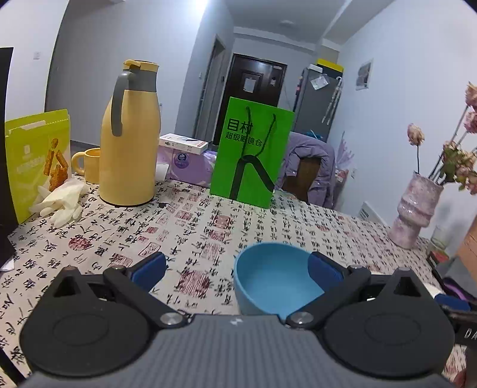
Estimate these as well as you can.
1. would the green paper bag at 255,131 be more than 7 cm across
Yes
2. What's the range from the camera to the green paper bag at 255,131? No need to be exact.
The green paper bag at 255,131 sits about 22 in away.
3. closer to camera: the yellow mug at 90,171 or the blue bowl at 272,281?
Looks like the blue bowl.
